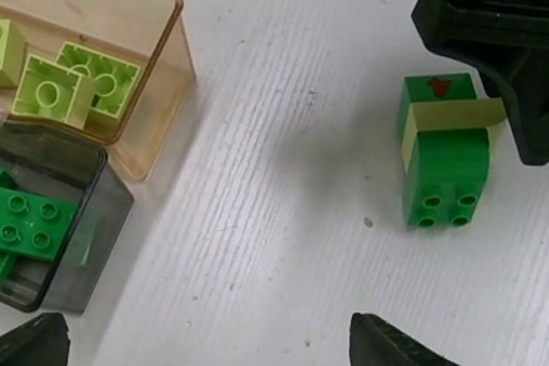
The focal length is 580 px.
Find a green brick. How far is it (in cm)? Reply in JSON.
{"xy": [12, 221], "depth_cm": 29.8}
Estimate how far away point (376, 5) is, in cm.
32.4
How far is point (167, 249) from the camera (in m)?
0.31
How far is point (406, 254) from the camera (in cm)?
29.7
